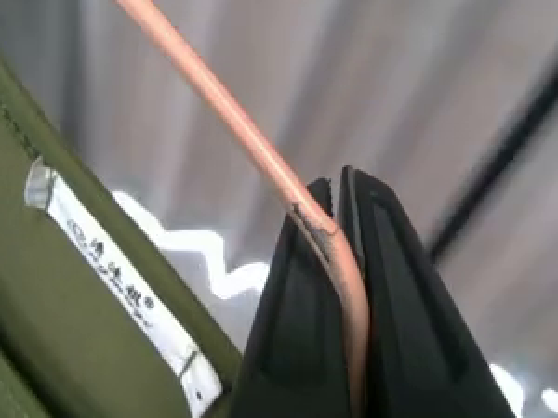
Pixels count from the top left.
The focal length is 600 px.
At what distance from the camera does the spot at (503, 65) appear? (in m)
Around 1.032 meters.
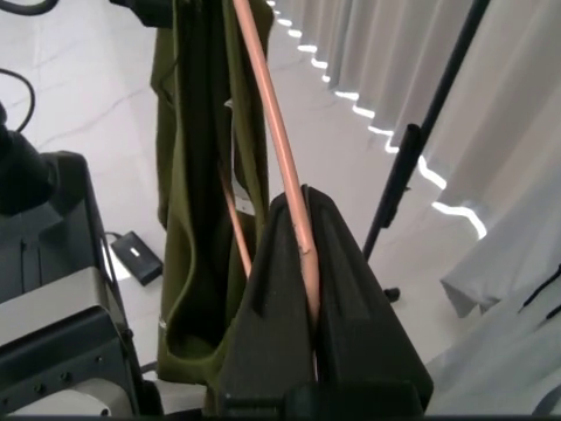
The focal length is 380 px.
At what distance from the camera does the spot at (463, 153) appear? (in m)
Around 1.442 meters.
